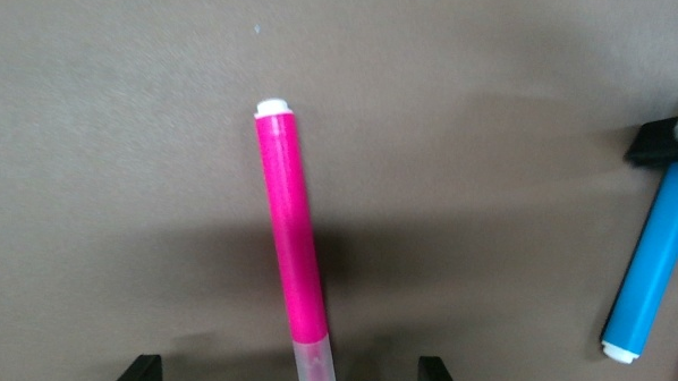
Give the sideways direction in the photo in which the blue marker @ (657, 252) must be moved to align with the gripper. left
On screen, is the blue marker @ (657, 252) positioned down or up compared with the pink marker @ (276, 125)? down
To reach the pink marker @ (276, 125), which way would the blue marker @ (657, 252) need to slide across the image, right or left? left
